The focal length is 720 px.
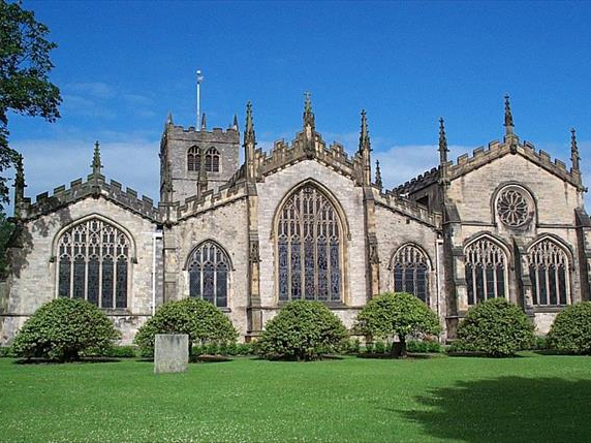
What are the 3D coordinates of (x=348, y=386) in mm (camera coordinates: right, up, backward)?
(1523, -4731, -20623)

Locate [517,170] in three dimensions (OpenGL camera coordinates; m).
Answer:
(14.16, 3.24, -45.91)

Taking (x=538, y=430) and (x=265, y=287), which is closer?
(x=538, y=430)

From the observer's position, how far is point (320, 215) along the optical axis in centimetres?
4214

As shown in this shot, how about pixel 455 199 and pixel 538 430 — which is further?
pixel 455 199

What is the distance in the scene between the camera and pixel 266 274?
40306 mm

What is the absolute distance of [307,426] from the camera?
13881 mm

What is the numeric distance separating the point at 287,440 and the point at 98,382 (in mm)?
11664

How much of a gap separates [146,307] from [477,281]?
19.9 metres

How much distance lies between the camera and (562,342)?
109 ft

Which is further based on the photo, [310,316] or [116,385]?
[310,316]

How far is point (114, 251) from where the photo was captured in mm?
38628

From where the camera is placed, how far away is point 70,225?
37.9 m

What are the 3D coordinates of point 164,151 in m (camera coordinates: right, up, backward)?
(-12.50, 6.72, -69.17)

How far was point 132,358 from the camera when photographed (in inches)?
1334

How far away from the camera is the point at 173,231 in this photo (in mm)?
38995

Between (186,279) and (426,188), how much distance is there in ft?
56.0

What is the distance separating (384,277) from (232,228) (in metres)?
9.34

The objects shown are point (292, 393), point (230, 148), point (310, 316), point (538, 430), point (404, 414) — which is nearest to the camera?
point (538, 430)

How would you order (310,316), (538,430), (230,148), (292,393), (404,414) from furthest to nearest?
(230,148) > (310,316) > (292,393) > (404,414) > (538,430)

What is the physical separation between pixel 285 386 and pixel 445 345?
2187 centimetres

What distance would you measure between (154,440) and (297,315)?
65.0 ft

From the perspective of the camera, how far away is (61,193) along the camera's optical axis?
37.8 metres
